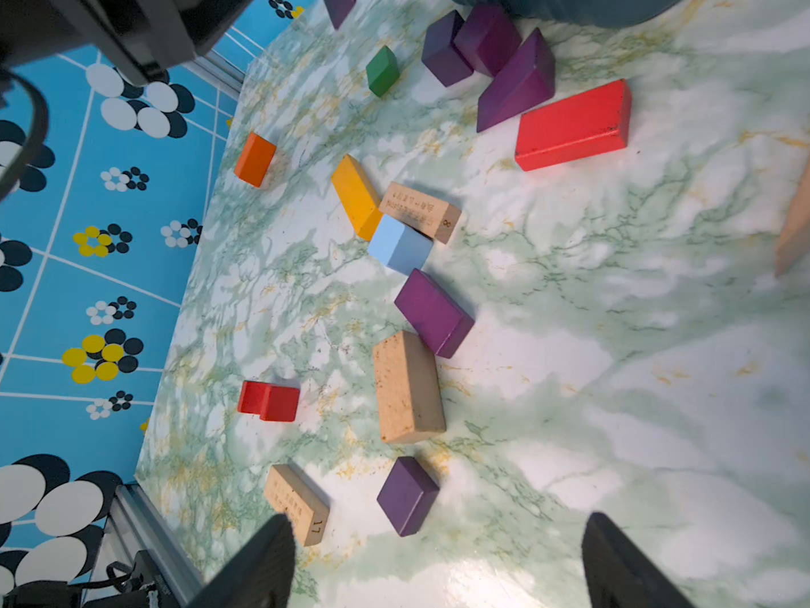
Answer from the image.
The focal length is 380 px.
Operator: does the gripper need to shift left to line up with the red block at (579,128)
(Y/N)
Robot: N.
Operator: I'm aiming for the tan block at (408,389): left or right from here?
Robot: left
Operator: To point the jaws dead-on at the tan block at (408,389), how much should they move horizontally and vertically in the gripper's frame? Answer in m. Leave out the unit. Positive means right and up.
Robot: [-0.012, -0.046]
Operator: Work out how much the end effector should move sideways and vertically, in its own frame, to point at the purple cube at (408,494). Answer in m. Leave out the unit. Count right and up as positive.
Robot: [-0.012, -0.097]
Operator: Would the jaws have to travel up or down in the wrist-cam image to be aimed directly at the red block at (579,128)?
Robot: up
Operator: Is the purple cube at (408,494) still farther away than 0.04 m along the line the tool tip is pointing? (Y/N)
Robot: Y.
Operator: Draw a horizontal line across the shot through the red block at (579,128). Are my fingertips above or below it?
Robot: Below.
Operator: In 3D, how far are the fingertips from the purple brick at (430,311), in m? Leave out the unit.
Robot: 0.159
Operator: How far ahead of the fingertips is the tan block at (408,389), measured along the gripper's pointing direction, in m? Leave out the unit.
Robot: 0.118
